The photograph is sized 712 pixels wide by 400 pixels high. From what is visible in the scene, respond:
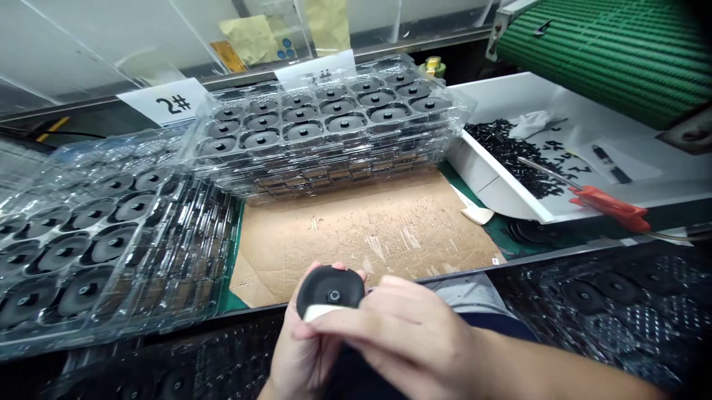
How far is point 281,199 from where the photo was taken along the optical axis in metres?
0.43

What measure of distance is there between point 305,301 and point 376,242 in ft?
0.72

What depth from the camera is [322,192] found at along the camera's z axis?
42.2cm

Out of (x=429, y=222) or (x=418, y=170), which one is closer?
(x=429, y=222)

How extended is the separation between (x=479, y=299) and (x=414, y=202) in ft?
0.84

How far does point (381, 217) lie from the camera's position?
0.37 metres

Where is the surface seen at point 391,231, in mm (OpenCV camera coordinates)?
(79, 88, 356)

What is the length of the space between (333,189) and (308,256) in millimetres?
202

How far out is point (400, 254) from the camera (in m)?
0.33

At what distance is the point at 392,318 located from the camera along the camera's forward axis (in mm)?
106

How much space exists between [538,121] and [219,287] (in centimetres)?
87.7

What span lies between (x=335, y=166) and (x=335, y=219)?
5.95 inches

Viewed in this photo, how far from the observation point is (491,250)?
317 mm

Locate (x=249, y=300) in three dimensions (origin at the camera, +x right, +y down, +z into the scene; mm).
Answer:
(-182, 233, 300)

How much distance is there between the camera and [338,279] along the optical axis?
0.17 m

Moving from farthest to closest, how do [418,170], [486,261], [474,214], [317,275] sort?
[418,170]
[474,214]
[486,261]
[317,275]

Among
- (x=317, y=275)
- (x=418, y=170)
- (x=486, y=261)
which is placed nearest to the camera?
(x=317, y=275)

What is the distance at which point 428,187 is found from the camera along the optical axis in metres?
0.40

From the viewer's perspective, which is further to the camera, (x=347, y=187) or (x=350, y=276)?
(x=347, y=187)

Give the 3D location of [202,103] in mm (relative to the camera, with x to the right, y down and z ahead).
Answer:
(-333, -285, 381)

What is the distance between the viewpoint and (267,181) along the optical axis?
35.4 centimetres

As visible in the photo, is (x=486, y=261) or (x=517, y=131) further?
(x=517, y=131)

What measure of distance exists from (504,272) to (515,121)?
21.66 inches
